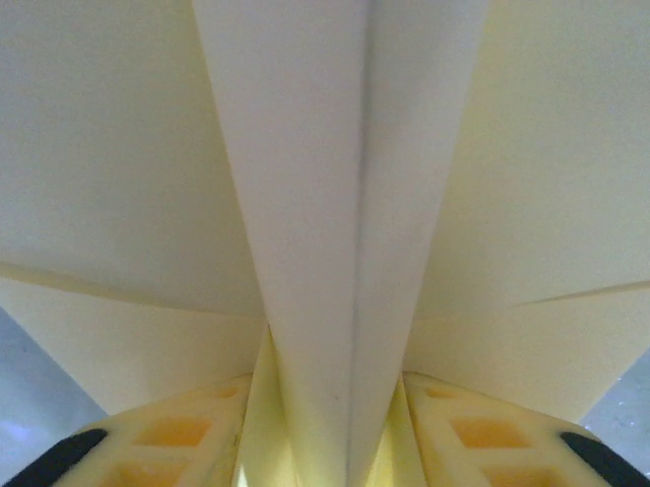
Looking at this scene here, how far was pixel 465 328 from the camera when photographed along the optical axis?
0.294 feet

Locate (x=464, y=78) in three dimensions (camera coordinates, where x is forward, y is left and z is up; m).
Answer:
(0.074, -0.026, 0.031)

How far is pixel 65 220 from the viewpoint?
8.2 cm

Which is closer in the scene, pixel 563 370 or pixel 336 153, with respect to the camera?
pixel 336 153

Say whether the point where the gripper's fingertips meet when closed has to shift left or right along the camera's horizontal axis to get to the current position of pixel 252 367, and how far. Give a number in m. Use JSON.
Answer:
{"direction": "left", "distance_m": 0.018}

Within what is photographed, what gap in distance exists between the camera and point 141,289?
0.085m

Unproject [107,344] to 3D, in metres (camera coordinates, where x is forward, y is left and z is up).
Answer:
(0.087, 0.048, -0.022)

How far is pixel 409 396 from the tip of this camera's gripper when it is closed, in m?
0.021

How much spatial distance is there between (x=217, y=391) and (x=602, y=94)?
0.316ft

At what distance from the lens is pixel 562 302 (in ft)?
0.293

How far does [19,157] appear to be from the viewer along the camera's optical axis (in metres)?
0.079

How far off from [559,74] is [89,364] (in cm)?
11.4

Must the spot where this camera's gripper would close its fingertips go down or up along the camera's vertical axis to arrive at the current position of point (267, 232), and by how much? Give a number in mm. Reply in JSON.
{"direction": "up", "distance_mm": 32}

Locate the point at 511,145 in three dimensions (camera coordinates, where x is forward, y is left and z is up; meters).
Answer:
(0.079, -0.037, 0.019)

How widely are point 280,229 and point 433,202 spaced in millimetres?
31

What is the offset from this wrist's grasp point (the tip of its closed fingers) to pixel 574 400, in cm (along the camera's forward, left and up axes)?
(0.0, -5.9, -0.8)

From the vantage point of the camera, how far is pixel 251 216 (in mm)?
80

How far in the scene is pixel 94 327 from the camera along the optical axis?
8.6cm

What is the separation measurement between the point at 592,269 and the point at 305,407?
0.070m

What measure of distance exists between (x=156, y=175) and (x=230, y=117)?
19 millimetres

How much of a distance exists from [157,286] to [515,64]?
0.084 meters

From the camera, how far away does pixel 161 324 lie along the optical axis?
87 mm

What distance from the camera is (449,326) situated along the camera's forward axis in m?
0.090
